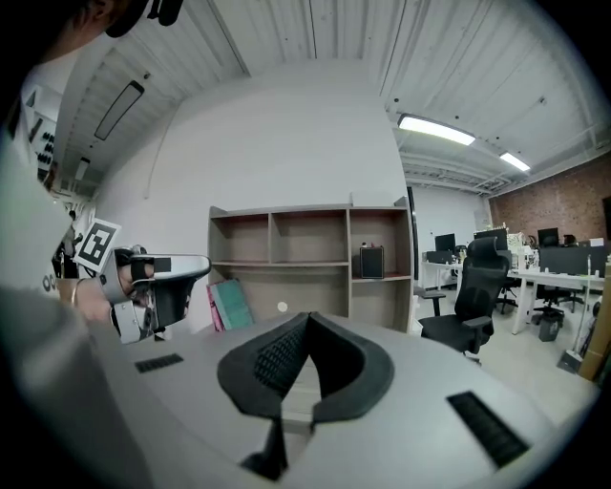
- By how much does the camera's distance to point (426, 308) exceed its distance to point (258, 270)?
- About 158.8 cm further away.
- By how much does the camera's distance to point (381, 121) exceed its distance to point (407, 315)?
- About 16.7 cm further away.
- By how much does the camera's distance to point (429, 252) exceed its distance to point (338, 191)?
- About 214.1 cm further away.
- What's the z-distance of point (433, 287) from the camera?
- I'd say 301.0 cm.
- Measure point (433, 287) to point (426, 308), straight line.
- They're about 119.2 cm apart.
